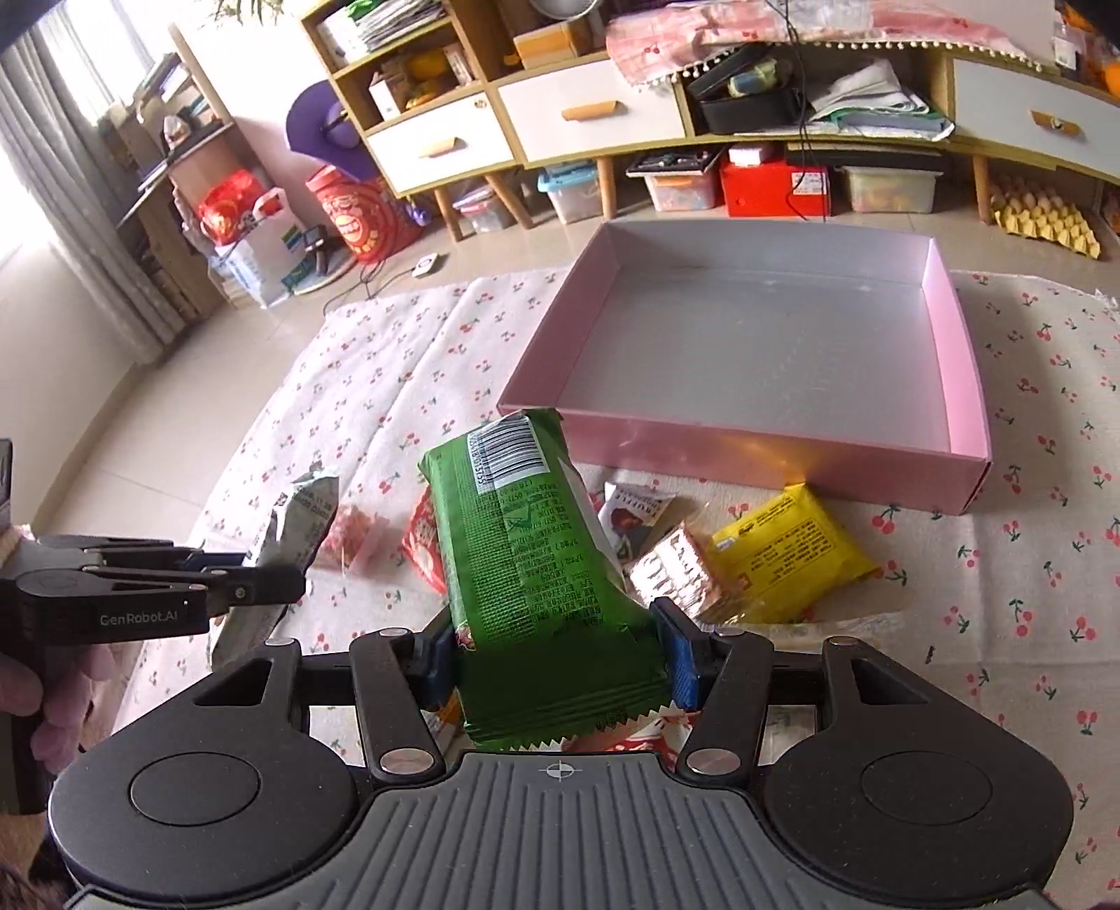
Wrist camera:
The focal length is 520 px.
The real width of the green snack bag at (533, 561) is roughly 1.5 inches.
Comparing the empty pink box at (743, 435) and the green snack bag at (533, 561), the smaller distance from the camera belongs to the green snack bag.
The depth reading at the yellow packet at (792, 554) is 8.1 inches.
